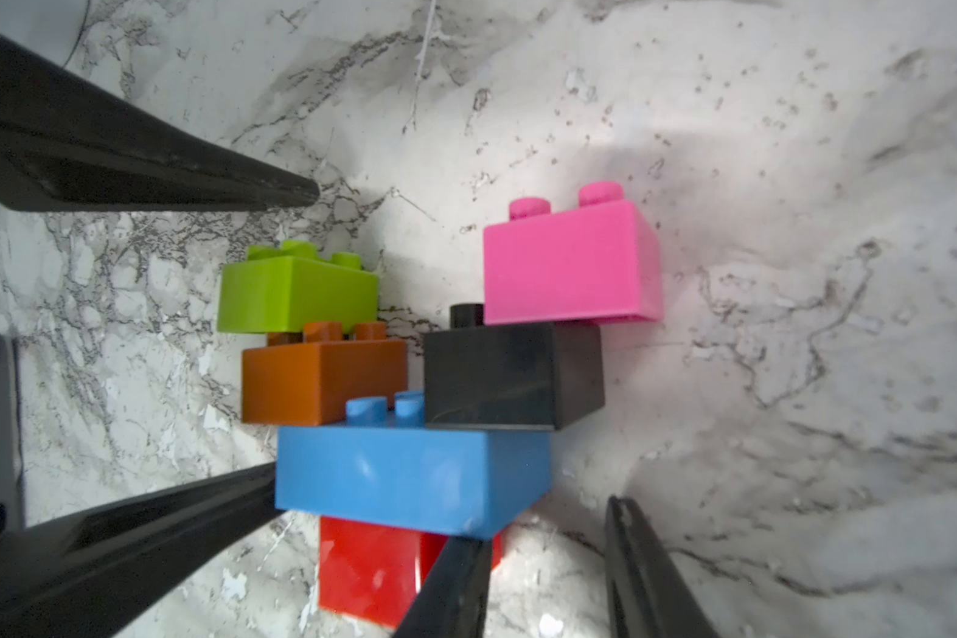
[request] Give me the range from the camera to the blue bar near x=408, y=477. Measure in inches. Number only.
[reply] 3.3
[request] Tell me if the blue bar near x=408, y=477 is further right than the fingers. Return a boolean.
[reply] False
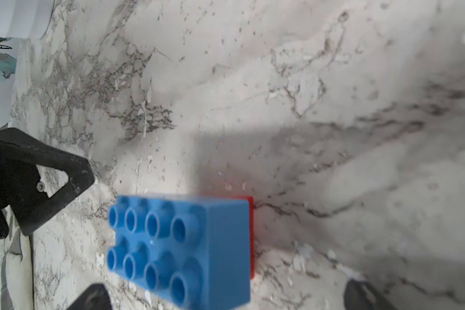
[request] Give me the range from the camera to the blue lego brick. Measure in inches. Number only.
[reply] 4.2
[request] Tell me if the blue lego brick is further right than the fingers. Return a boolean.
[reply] False
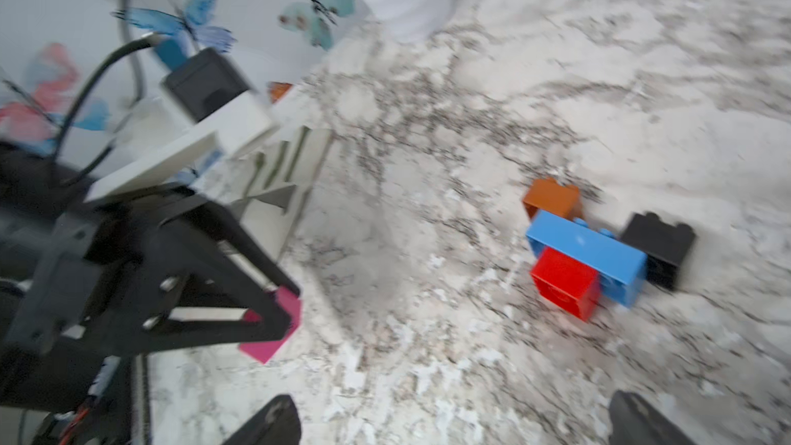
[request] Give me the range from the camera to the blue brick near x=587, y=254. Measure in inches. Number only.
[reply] 7.3
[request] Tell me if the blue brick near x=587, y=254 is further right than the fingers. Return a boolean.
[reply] True
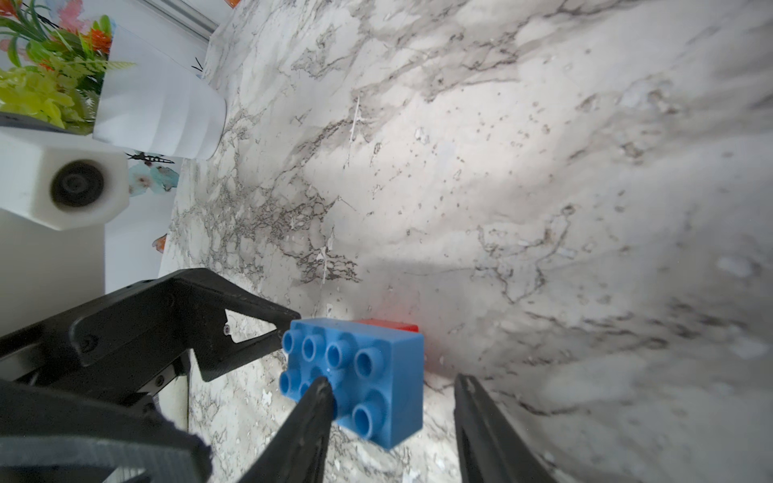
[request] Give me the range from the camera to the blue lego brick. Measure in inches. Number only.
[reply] 3.3
